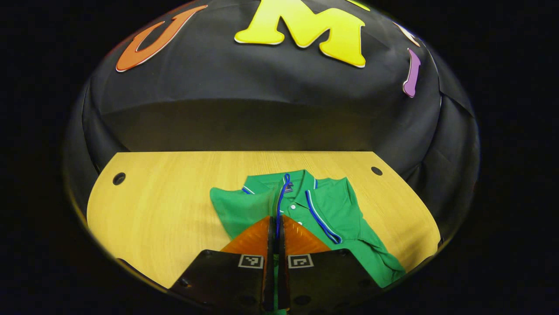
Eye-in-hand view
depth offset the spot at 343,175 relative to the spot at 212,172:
6.0 cm
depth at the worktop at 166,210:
17.8 cm
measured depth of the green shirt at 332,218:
22.8 cm
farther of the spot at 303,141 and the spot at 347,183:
the spot at 303,141
